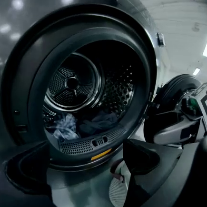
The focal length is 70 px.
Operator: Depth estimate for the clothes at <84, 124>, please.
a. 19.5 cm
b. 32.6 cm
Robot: b
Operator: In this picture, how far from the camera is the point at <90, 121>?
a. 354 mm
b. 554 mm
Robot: a
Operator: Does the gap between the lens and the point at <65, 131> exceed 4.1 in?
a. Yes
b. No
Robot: a
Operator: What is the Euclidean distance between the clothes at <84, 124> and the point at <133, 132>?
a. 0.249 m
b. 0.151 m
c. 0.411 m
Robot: a
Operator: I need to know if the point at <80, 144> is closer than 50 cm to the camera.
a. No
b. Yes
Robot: b
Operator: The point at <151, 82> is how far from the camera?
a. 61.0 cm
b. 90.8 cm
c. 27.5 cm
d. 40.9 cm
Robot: c
